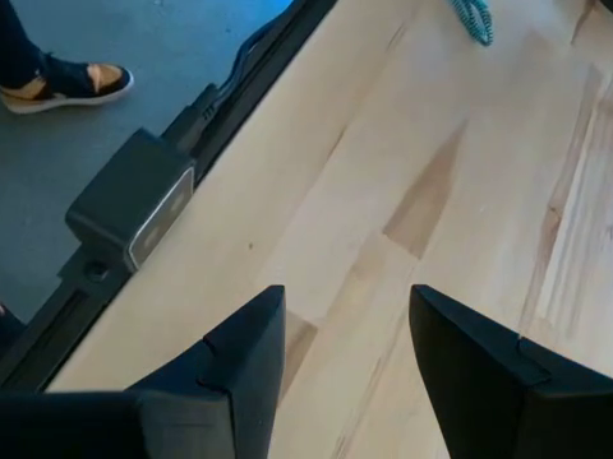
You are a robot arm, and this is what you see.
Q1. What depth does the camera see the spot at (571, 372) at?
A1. 6.1 centimetres

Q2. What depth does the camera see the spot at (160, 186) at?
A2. 15.6 centimetres

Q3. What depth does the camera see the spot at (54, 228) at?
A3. 89.3 centimetres

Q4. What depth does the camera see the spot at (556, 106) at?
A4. 33.6 centimetres

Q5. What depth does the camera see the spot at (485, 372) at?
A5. 6.7 centimetres

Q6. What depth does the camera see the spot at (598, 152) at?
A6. 34.2 centimetres

